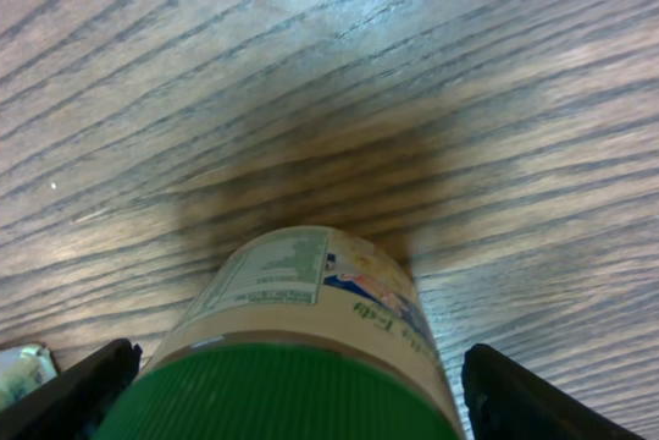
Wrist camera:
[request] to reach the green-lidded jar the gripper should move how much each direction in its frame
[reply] Left by 0.002 m / up by 0.027 m / back by 0.026 m
